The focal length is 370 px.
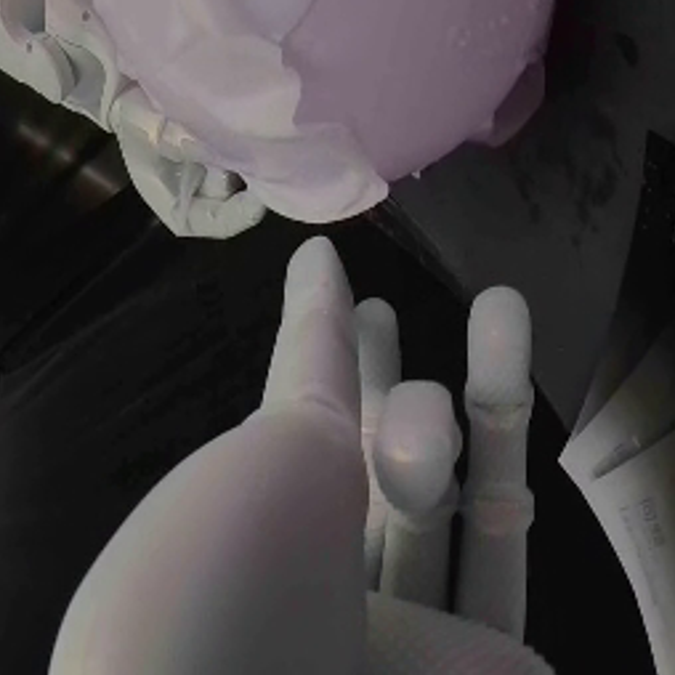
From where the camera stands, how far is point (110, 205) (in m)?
1.03

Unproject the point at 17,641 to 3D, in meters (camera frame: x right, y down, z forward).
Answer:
(-0.693, 0.538, 0.463)

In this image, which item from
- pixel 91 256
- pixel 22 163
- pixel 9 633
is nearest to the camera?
pixel 9 633

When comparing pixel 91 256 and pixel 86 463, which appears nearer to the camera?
pixel 86 463

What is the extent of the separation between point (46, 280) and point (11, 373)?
0.37 m

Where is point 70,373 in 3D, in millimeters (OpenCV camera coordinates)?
(-796, 66, 888)

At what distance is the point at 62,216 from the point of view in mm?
963

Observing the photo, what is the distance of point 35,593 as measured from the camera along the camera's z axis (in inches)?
20.59

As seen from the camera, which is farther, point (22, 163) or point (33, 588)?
point (22, 163)

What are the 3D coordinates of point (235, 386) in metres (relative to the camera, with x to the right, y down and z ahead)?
(-0.194, 0.074, 0.669)

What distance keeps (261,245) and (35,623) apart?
891mm

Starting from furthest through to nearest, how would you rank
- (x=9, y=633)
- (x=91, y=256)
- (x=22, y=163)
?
(x=91, y=256)
(x=22, y=163)
(x=9, y=633)

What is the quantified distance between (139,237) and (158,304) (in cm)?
35.7

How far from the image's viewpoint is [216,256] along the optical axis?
910 millimetres

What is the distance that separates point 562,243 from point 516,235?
41 mm

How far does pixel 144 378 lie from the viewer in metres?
0.76

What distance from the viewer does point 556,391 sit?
0.23m

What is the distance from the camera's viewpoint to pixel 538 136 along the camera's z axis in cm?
17.9

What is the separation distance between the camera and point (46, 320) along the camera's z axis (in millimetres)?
1071

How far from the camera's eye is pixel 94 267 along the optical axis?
3.598 ft

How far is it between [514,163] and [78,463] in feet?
3.04

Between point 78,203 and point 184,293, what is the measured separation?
0.54 m
